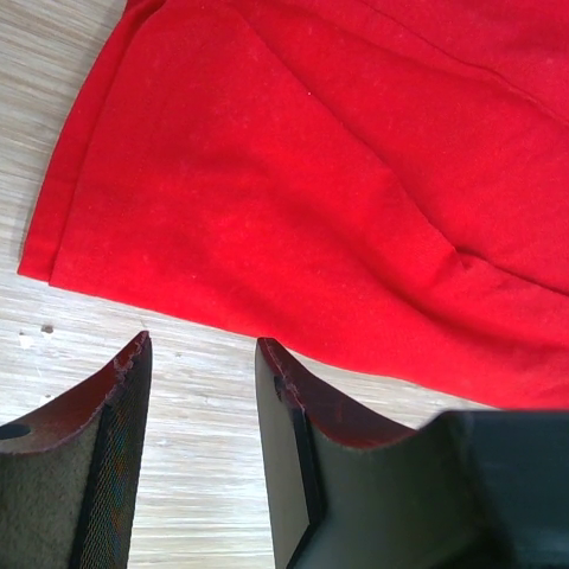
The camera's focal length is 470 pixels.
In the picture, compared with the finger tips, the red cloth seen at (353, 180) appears higher.
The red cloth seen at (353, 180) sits 116mm from the gripper's fingertips.
